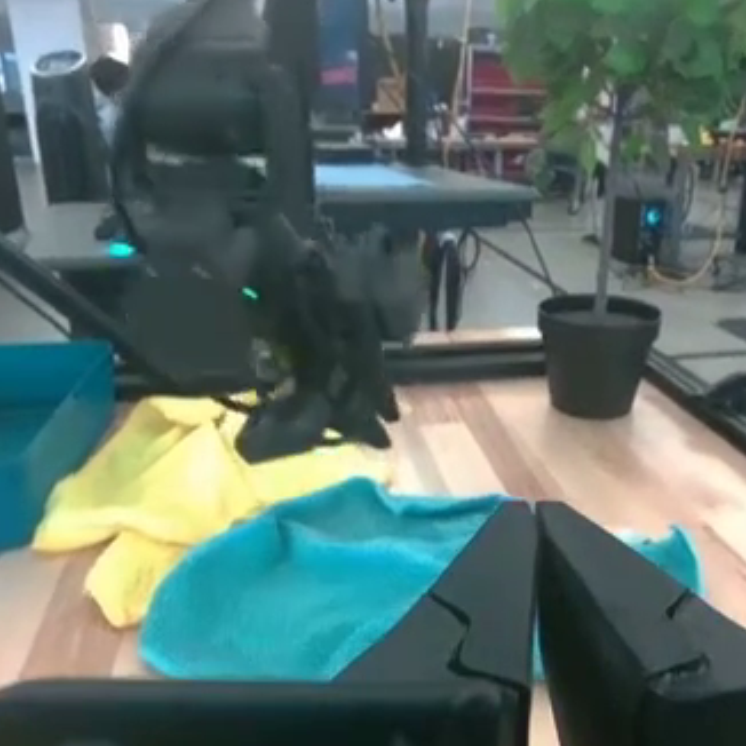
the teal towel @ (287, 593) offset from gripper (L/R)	114 mm to the left.
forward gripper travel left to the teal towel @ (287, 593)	277 mm.
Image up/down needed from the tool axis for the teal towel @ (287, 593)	Down.
